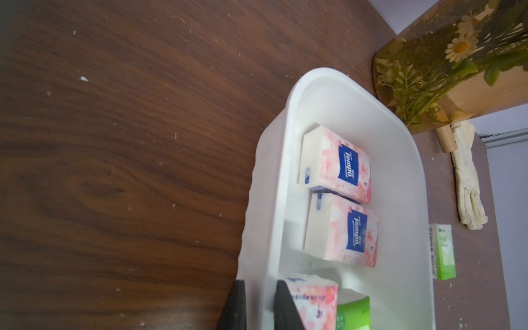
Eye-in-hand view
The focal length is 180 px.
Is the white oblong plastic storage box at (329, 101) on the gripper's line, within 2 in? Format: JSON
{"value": false}
